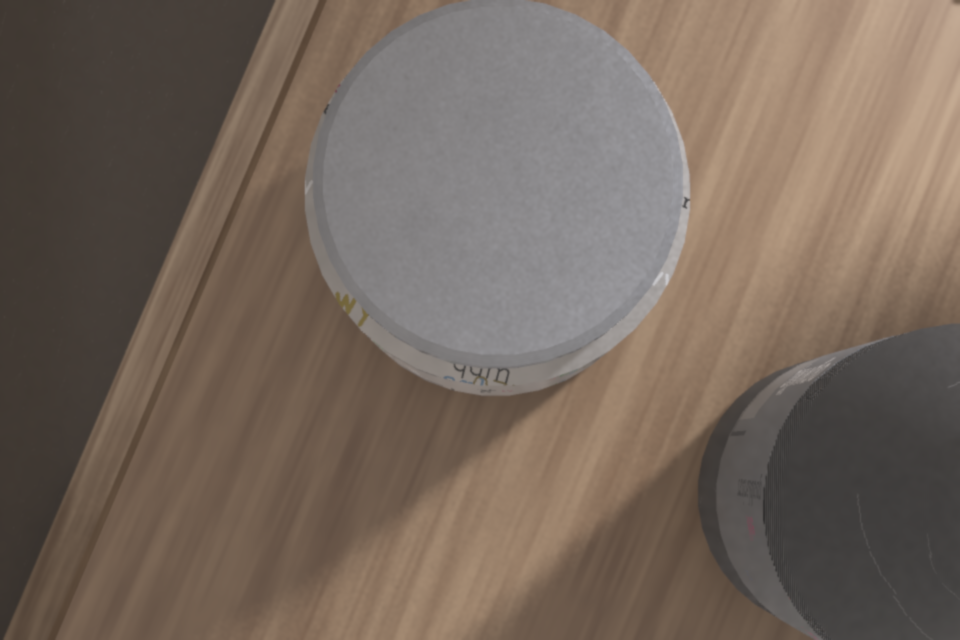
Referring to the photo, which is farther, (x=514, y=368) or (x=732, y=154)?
(x=732, y=154)

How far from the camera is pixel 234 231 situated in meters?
0.490

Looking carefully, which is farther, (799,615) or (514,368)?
(514,368)

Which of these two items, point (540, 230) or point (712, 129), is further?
point (712, 129)

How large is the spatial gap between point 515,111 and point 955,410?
112 millimetres

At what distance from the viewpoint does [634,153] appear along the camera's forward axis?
393 millimetres

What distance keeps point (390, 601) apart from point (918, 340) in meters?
0.176

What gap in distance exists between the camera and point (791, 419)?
0.366 m

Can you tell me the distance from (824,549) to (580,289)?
0.254ft

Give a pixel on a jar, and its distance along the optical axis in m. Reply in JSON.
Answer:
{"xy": [497, 195], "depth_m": 0.393}

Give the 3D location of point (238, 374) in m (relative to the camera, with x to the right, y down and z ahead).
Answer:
(-0.054, 0.012, 0.488)

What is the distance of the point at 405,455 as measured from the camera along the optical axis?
19.17 inches

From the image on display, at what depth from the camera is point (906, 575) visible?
0.316m

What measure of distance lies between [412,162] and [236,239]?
10.6cm

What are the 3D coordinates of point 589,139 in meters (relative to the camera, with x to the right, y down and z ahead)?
(0.020, -0.032, 0.393)

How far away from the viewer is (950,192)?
490 millimetres

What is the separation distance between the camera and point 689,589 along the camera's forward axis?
1.591ft

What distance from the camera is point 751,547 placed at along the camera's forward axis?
1.298ft
